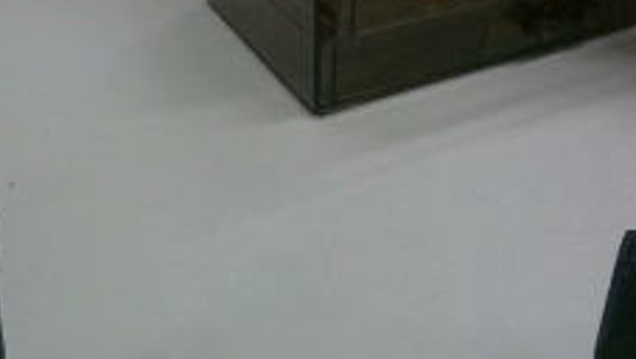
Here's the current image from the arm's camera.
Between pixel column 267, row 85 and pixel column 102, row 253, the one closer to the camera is pixel column 102, row 253.
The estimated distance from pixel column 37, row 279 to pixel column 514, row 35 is 0.22 meters.
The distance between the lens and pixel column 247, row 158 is 0.23 meters.
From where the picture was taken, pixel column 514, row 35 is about 0.28 meters away.
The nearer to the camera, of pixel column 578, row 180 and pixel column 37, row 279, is pixel column 37, row 279.
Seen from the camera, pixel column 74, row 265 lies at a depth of 0.19 meters.
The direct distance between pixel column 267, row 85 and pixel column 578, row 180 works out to 0.13 meters.
